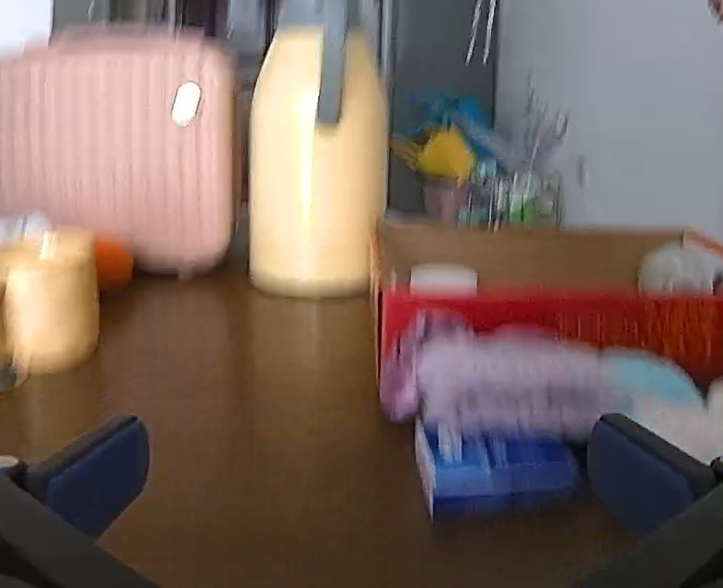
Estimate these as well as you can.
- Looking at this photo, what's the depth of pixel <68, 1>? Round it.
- roughly 2.66 m
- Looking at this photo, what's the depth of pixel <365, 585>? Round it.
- roughly 0.27 m
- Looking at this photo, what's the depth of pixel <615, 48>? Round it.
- roughly 1.78 m
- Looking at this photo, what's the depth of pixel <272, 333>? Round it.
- roughly 0.56 m
